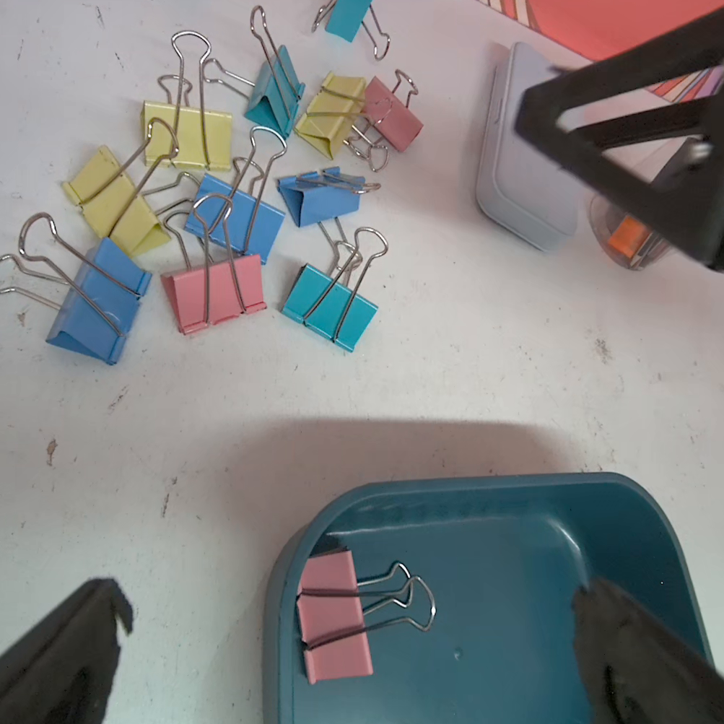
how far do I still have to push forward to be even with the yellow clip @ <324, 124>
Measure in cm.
30.1 centimetres
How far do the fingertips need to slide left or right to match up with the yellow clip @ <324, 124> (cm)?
left: 1.2 centimetres
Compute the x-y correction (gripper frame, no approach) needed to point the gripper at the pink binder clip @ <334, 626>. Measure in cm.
left: 0.4 centimetres, down: 12.5 centimetres
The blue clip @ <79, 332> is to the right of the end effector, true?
nope
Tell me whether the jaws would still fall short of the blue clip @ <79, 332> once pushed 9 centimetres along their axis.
yep
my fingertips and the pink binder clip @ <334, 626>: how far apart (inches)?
5.9 inches
